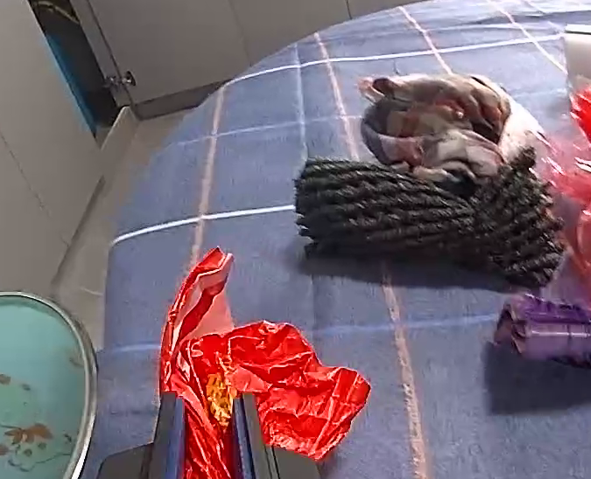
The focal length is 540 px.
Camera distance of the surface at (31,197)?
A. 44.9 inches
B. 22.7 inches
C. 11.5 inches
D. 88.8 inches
A.
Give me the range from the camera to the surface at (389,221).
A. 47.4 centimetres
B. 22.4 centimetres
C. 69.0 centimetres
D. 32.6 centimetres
B.
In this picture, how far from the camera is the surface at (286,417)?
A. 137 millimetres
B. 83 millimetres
A.
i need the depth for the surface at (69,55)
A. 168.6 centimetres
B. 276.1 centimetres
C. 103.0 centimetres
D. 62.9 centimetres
A.
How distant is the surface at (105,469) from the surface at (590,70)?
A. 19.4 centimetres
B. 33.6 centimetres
B.
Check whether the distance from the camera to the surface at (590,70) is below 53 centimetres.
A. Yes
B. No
A.
